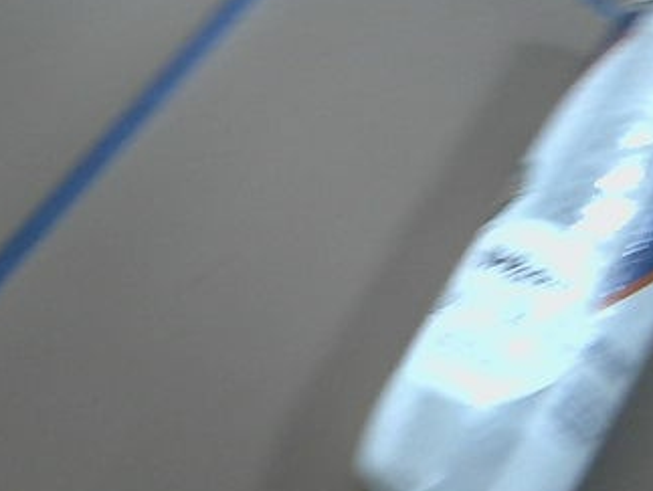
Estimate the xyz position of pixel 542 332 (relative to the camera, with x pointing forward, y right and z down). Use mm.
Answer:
(346, 77, 31)

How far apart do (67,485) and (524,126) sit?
0.795ft

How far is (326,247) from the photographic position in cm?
38.7

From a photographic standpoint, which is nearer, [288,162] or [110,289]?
[110,289]

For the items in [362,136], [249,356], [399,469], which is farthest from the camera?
[362,136]

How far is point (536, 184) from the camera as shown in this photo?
37.4 centimetres

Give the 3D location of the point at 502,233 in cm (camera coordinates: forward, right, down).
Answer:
(37.0, 6.8, -0.5)

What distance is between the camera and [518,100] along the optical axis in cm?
41.9

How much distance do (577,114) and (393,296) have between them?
4.06 inches

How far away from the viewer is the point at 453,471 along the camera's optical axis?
0.338 metres

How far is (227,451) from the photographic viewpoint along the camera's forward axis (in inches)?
14.39

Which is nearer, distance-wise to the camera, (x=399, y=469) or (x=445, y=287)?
(x=399, y=469)

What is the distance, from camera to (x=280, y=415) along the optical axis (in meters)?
0.373

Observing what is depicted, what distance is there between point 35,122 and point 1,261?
0.187 feet

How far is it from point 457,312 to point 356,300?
0.045 metres

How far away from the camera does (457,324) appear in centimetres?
35.8

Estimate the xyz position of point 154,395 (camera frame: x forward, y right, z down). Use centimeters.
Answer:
(36.1, -6.7, 5.8)

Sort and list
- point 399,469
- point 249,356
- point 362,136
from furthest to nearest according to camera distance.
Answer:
point 362,136
point 249,356
point 399,469

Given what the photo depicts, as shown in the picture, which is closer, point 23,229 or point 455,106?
point 23,229

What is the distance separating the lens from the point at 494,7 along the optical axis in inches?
16.64

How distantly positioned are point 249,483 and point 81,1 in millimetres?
205

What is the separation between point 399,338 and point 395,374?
0.049 feet

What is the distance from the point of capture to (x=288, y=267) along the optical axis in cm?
38.2
